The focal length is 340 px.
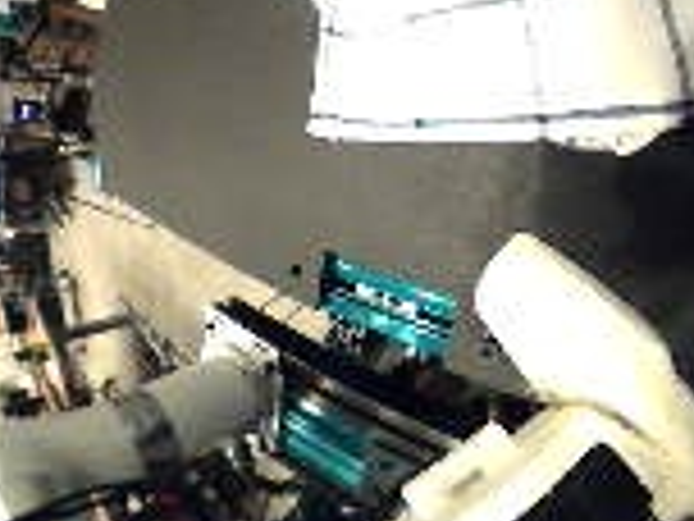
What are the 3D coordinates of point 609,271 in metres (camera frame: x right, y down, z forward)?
(0.123, 0.011, 0.142)

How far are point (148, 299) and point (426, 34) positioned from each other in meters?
2.41

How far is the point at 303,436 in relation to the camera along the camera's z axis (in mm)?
409

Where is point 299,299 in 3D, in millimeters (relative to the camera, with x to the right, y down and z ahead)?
(-35, 29, 257)

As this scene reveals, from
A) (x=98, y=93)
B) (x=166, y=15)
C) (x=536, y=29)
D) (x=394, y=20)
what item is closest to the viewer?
(x=536, y=29)

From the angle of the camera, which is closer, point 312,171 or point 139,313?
point 312,171

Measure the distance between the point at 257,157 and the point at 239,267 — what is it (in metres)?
0.10

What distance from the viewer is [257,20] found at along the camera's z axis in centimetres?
22.9

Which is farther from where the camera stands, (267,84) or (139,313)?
(139,313)

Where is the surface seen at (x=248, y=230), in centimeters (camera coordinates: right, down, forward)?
(-7.9, -2.2, 27.5)

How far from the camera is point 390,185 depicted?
7.79 inches

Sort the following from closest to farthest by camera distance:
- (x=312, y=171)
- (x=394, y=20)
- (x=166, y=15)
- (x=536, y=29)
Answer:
(x=536, y=29)
(x=394, y=20)
(x=312, y=171)
(x=166, y=15)

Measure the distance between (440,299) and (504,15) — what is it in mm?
159

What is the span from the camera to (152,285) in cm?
203.9

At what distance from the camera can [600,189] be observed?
0.14m

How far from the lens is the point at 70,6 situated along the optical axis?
717 millimetres

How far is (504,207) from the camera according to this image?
0.542 ft

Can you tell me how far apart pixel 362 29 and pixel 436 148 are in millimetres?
76

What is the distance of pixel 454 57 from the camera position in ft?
0.44

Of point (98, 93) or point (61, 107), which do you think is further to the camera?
point (61, 107)

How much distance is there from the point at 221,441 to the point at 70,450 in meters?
0.16

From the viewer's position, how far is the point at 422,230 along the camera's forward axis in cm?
19.3

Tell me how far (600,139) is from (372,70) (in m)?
0.11
